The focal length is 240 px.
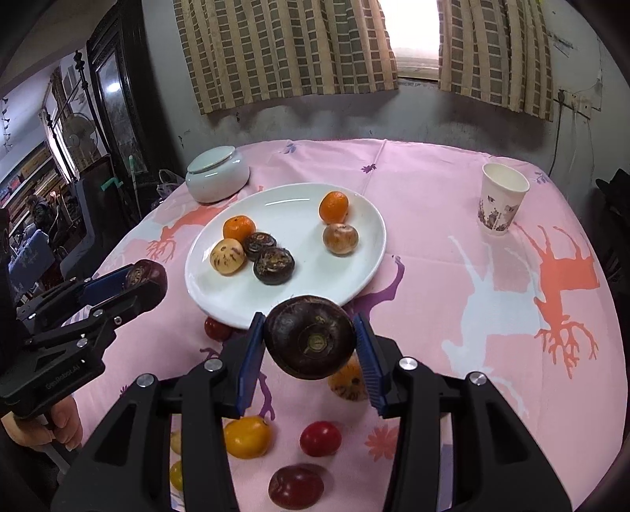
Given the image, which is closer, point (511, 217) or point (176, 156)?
point (511, 217)

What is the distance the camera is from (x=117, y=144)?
3.603ft

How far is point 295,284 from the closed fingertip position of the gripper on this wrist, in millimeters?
144

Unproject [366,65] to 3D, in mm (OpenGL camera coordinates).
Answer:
(183, 645, -611)

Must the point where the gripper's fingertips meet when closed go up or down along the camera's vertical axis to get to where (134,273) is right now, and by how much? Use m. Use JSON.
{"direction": "up", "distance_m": 0.025}

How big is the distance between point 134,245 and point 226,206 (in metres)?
0.217

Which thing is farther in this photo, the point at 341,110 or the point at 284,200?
the point at 341,110

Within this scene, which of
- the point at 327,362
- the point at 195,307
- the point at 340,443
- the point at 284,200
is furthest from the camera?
the point at 284,200

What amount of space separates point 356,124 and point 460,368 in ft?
3.200

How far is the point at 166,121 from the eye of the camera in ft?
3.694

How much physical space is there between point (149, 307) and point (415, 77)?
1004 mm

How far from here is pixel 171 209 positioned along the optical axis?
466mm

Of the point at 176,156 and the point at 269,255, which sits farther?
the point at 176,156

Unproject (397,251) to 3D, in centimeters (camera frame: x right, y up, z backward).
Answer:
(10.5, 0.7, -28.4)

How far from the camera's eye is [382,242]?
0.837 feet

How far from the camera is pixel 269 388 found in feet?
0.647

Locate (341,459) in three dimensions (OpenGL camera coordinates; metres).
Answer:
(0.024, -0.162, -0.142)

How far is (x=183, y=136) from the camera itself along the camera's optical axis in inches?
47.46

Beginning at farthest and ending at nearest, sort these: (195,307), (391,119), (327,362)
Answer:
(391,119), (195,307), (327,362)

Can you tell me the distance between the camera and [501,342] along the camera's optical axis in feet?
0.566

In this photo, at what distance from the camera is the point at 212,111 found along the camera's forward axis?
3.168 feet

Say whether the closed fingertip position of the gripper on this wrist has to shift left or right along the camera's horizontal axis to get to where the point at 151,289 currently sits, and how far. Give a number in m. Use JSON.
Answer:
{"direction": "left", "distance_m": 0.105}

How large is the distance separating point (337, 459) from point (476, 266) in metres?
0.253

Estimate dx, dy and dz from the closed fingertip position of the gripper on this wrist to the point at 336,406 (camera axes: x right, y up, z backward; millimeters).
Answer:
(20, -91, -49)

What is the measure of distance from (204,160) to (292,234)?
0.261 metres

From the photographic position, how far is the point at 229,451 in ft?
0.459

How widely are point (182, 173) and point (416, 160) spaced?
1.473 metres
